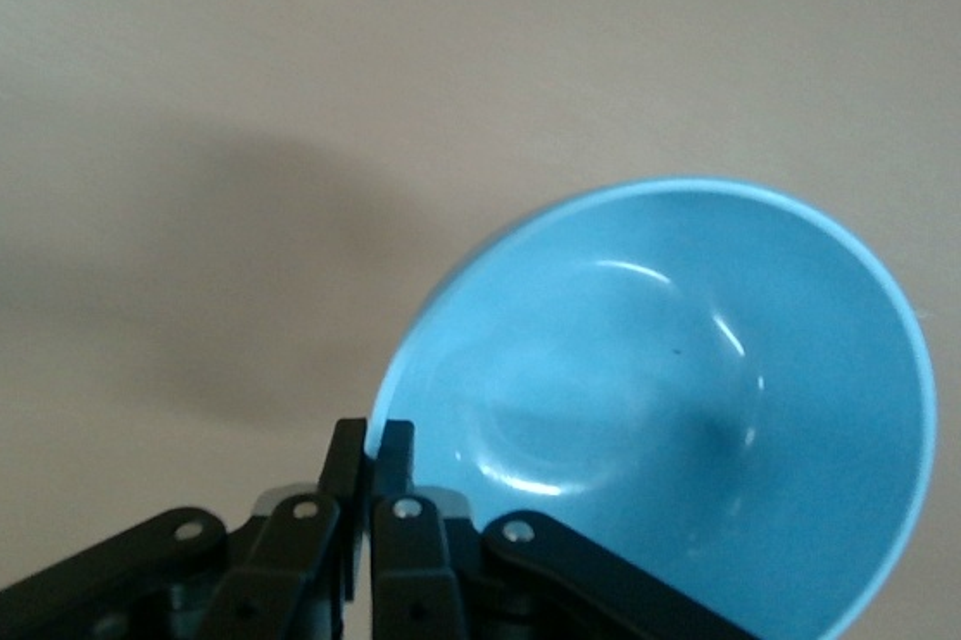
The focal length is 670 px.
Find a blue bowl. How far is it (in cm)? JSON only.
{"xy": [678, 368], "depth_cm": 19.2}
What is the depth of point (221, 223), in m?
0.309
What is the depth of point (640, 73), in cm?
33.1
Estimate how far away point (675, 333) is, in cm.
19.0
